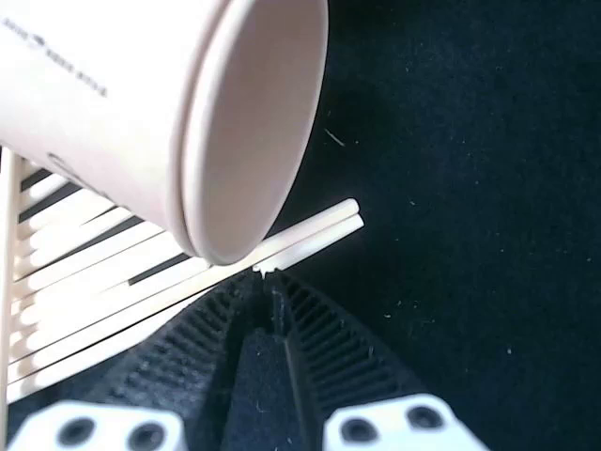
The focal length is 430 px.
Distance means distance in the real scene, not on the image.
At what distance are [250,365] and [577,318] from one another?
104 millimetres

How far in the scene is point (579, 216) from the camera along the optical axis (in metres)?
0.14

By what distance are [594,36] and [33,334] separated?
0.693ft

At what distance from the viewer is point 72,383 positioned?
0.14 metres

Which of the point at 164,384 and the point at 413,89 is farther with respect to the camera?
the point at 413,89

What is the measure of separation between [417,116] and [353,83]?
0.02 meters

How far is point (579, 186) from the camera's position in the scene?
0.14 meters

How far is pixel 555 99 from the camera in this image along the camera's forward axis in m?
0.14

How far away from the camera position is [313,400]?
0.09 meters

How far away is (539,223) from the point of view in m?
0.14

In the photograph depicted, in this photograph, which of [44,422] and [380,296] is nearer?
[44,422]

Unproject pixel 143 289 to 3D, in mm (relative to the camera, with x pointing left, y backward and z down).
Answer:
(50, -142, 23)

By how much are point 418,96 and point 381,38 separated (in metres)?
0.02

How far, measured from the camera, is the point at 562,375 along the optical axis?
0.13 meters

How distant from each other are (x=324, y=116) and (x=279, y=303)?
0.07 m

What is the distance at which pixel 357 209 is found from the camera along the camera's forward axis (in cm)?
13.9

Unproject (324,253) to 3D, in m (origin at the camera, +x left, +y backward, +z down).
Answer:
(-0.010, -0.141, 0.011)

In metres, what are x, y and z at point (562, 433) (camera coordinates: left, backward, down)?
(-0.083, -0.131, 0.066)

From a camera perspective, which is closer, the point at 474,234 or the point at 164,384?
the point at 164,384

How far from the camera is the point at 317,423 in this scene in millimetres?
83
